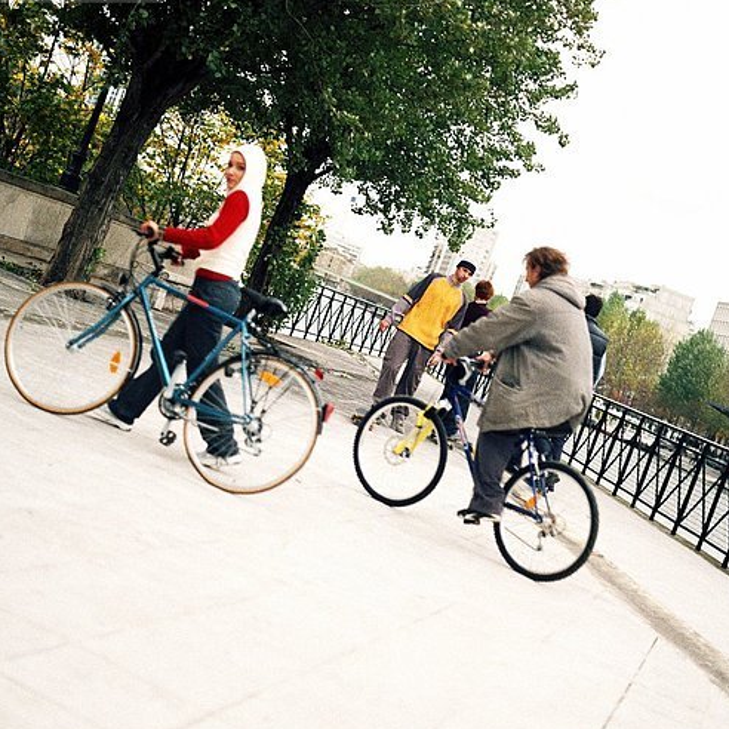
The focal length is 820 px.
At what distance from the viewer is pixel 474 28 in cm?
1086

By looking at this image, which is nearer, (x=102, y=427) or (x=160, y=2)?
(x=102, y=427)

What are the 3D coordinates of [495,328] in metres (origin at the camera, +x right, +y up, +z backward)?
(0.85, 0.23, -5.27)

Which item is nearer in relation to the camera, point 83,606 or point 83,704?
point 83,704

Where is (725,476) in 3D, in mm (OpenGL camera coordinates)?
(4166, -1291, -9412)

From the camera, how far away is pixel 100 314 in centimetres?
506

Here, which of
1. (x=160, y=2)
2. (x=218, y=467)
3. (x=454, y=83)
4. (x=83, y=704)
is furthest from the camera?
(x=454, y=83)

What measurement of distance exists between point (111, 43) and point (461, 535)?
10.7 meters

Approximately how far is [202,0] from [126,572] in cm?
988

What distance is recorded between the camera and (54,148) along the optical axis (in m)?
17.7

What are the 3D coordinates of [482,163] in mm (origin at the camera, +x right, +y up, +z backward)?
(2445, 4164, -16820)

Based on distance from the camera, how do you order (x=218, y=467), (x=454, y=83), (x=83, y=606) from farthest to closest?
(x=454, y=83) → (x=218, y=467) → (x=83, y=606)

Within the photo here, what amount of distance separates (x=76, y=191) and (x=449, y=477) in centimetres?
1141

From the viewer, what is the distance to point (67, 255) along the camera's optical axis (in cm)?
1154

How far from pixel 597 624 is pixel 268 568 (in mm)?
2150

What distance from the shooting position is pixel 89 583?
2.98 meters

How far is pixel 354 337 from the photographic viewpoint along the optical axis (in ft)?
69.8

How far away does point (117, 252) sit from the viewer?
17921mm

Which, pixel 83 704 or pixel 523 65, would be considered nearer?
pixel 83 704

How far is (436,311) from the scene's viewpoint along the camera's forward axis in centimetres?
888

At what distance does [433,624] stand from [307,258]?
491 inches

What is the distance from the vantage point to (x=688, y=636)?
17.3 ft

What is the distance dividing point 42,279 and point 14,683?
33.6ft
